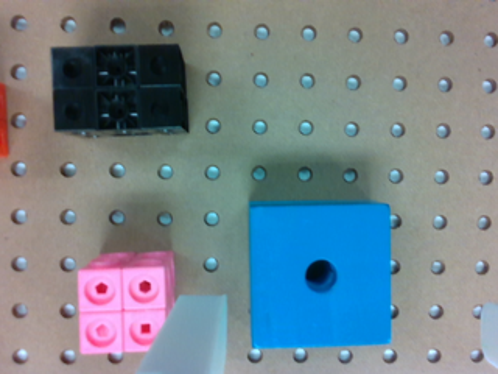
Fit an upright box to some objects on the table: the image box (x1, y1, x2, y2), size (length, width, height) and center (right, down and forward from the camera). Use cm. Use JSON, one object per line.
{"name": "pink plastic cube block", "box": [123, 252, 174, 310], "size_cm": [2.3, 2.1, 3.9], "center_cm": [-4.8, 4.5, 24.0]}
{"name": "blue cube block", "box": [249, 201, 391, 348], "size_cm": [7.0, 6.7, 3.2], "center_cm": [3.4, 4.2, 24.8]}

